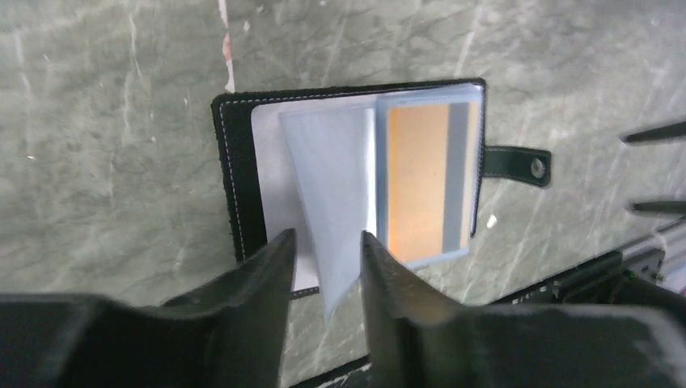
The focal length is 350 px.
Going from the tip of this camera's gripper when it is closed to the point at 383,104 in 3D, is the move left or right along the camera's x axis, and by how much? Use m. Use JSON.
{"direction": "right", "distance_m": 0.026}

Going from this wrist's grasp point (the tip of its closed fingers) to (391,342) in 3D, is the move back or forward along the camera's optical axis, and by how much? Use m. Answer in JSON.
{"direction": "back", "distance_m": 0.085}

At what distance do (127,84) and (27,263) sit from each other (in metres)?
0.08

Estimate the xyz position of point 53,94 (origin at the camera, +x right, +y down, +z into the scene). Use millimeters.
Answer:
(-100, -35, 120)

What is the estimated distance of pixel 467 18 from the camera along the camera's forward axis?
0.19m

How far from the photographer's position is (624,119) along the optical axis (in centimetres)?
29.9

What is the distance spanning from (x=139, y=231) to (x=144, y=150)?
0.03m

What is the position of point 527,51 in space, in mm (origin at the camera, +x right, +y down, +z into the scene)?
(119, -93, 222)

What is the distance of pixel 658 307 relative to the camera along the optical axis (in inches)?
12.65

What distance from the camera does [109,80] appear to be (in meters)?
0.13

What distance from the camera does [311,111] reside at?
15.7 cm

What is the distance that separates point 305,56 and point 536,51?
0.16m

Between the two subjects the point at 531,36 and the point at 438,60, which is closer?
the point at 438,60

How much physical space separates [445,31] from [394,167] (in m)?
0.08

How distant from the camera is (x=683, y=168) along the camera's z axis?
0.39 m

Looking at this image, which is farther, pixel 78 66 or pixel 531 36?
pixel 531 36

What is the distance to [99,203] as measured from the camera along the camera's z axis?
0.443ft

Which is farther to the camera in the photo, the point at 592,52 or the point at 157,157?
the point at 592,52

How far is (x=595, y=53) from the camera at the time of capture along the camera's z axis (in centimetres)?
25.5

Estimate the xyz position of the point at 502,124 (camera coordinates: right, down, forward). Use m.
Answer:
(0.106, -0.048, 0.229)

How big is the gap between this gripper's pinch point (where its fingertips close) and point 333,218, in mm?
23

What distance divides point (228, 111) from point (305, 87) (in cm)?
3.7

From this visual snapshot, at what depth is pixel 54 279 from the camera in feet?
0.44

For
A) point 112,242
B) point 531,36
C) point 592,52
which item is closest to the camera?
point 112,242

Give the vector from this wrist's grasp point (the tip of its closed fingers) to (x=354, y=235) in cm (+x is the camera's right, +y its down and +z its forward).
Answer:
(1.3, 0.3, 3.2)

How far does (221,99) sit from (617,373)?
0.476ft

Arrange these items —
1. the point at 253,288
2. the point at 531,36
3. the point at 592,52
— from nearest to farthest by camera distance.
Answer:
1. the point at 253,288
2. the point at 531,36
3. the point at 592,52
